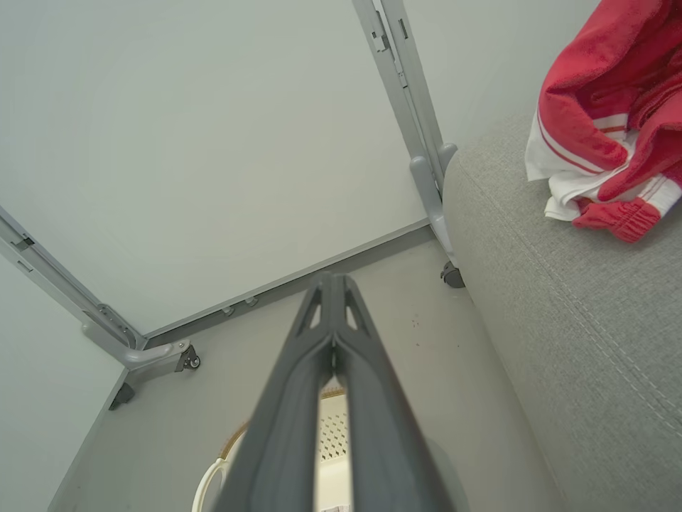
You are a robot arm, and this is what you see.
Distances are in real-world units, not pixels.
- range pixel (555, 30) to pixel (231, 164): 70.6cm
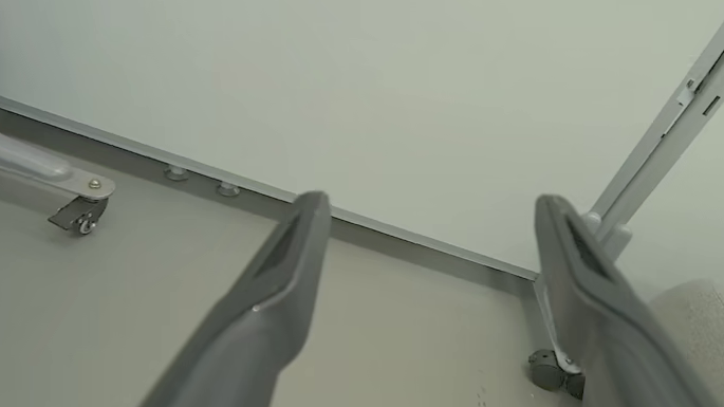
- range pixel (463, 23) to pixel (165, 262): 54.4cm
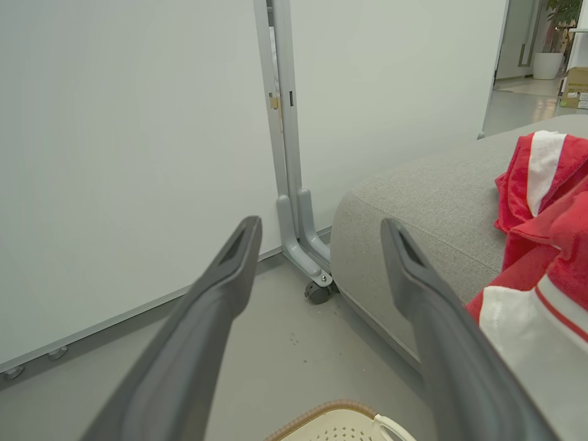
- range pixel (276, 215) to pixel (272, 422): 47.9cm
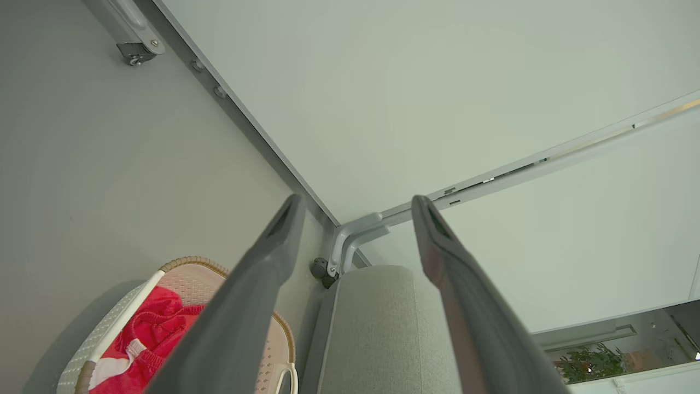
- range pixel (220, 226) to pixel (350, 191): 41.3cm
